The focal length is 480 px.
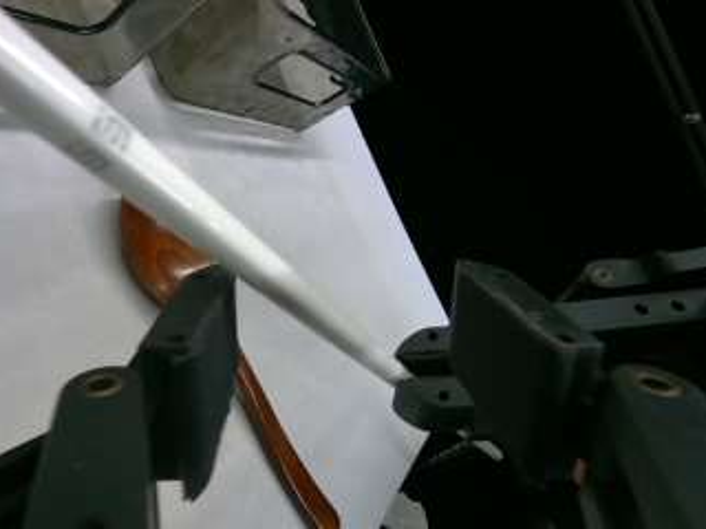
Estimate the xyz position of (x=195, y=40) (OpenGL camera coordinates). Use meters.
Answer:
(-0.074, 0.105, -0.218)

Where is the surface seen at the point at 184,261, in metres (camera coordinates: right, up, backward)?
(-0.068, 0.001, -0.188)

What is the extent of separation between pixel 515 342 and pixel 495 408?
1.4 centimetres

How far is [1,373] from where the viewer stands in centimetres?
12.7

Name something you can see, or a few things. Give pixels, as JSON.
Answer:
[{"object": "white chopstick", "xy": [170, 188]}]

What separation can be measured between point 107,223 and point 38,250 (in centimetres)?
3.1

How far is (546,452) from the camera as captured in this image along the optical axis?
0.233ft

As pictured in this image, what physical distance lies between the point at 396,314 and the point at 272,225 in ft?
0.500

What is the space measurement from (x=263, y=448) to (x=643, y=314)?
153 millimetres

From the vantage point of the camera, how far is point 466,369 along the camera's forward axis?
0.092 m

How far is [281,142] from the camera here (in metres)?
0.331

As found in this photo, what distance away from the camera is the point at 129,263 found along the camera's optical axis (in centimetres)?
18.0

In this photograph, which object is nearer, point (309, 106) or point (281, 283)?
point (281, 283)

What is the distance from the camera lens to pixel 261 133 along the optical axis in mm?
311

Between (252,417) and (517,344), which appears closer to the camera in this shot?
(517,344)

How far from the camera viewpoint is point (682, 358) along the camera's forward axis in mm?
151

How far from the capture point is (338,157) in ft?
1.348
